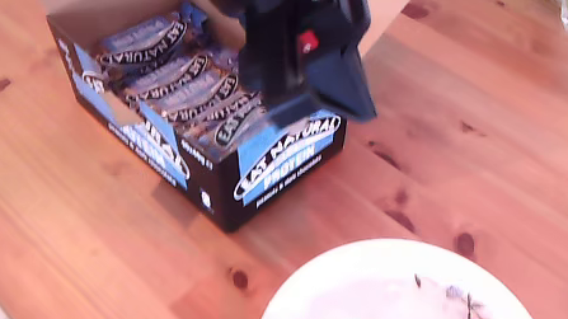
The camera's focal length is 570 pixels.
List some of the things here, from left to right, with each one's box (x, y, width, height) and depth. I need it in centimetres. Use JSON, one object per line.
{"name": "protein bar", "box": [97, 3, 109, 76], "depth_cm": 54.7}
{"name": "protein bar", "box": [121, 47, 115, 58], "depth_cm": 55.4}
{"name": "protein bar", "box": [154, 74, 86, 56], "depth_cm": 52.1}

